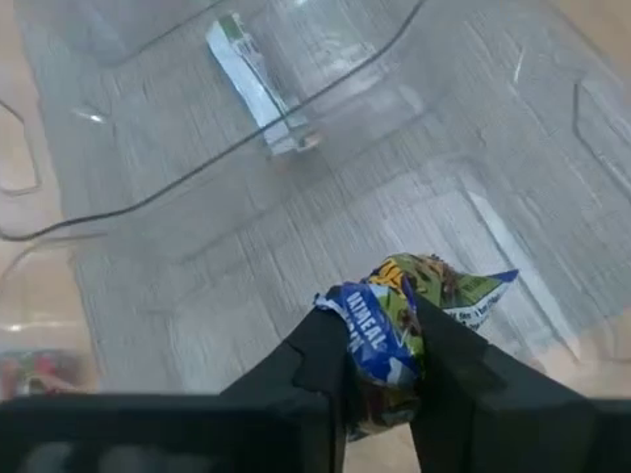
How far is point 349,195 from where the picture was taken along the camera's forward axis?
9.43 inches

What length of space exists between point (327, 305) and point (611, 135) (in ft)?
0.657

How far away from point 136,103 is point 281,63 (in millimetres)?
111

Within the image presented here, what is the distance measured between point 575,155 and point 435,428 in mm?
193

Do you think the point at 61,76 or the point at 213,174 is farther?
the point at 61,76

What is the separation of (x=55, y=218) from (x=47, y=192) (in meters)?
0.024

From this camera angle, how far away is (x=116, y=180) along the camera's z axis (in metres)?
0.291

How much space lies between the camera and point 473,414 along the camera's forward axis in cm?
5.4

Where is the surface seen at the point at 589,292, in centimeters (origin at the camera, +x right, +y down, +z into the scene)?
(12.6, 2.6, 18.9)

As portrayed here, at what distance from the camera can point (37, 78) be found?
356mm

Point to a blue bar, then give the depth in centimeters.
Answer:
(414, 315), 8.3 centimeters

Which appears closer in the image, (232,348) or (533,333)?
(533,333)

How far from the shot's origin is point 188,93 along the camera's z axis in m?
0.295

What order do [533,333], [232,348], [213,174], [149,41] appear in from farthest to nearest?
1. [149,41]
2. [213,174]
3. [232,348]
4. [533,333]

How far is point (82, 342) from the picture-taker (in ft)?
0.855

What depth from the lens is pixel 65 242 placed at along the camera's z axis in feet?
0.946

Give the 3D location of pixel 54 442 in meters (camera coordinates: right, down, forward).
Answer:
(-0.021, 0.016, 0.034)

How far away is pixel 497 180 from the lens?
218 mm
